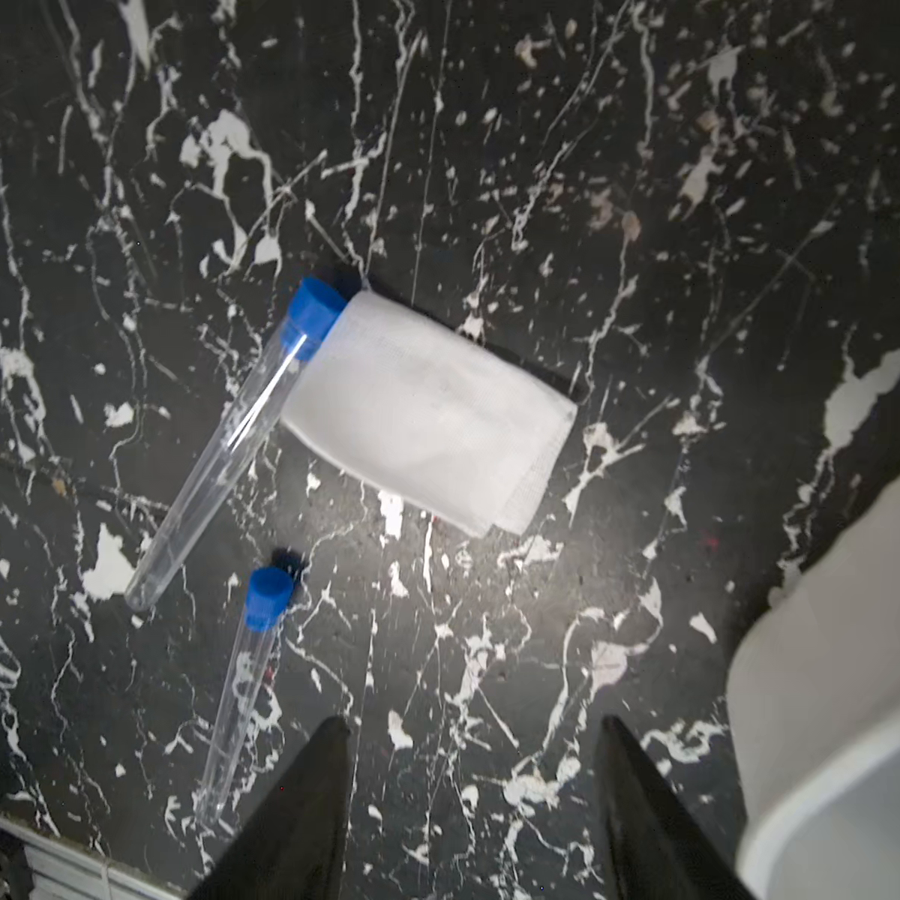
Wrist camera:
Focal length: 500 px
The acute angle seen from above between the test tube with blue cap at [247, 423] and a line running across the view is 50°.
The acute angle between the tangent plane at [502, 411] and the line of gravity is 87°.
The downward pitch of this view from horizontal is 65°.
